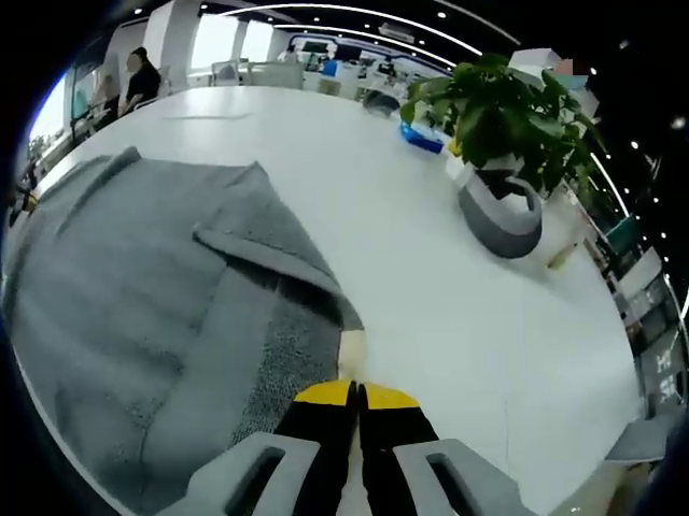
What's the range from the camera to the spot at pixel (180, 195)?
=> 168 millimetres
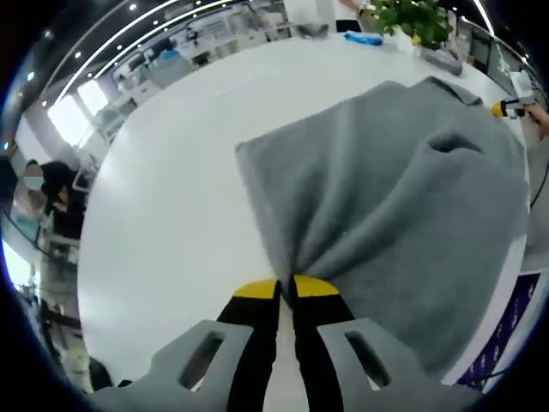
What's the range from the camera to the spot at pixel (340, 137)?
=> 174 millimetres
